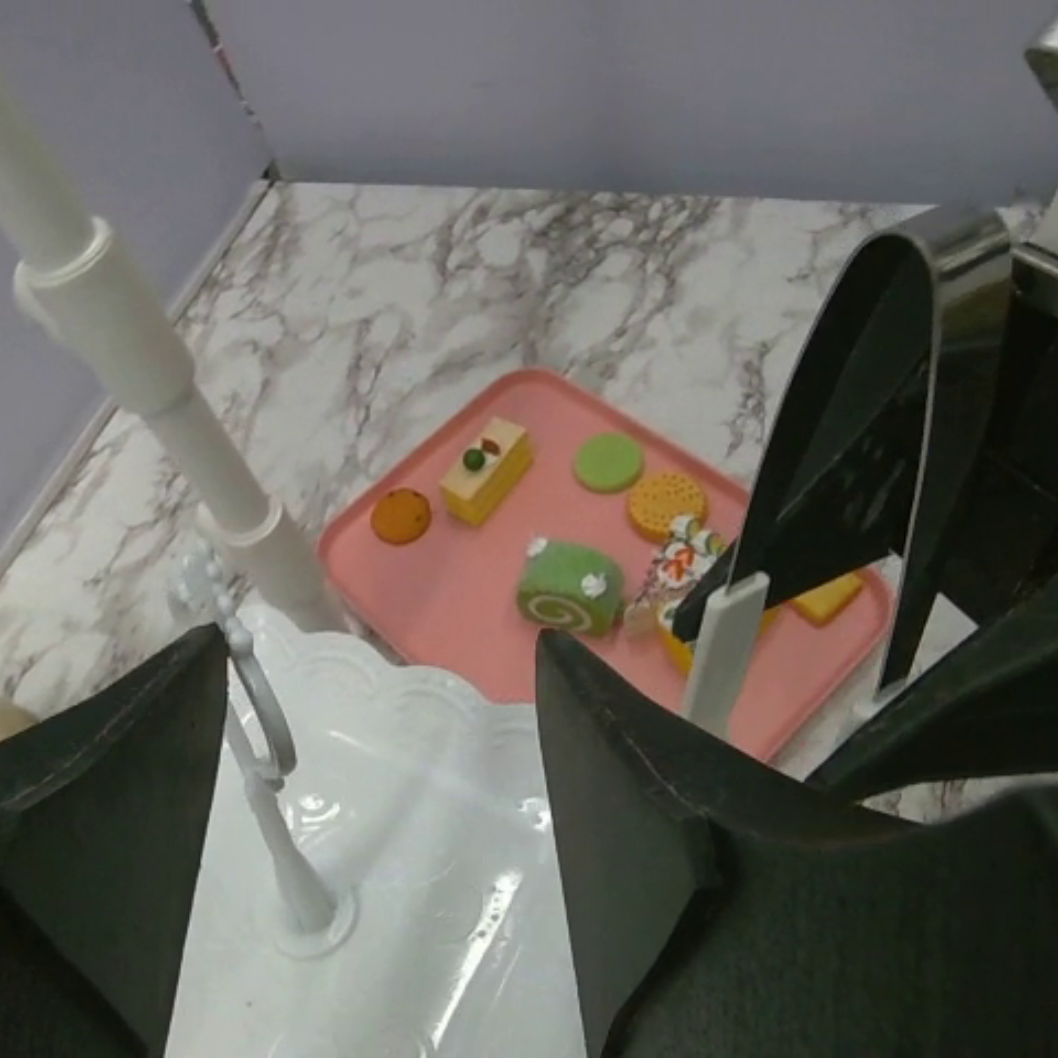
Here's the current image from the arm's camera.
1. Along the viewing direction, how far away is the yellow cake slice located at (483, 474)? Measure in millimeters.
about 554 mm
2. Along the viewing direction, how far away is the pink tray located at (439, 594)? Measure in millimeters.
about 555 mm
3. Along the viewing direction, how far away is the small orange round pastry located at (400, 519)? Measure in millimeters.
about 588 mm
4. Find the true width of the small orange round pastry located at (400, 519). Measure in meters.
about 0.04 m
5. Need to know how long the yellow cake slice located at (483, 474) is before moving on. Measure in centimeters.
about 7 cm
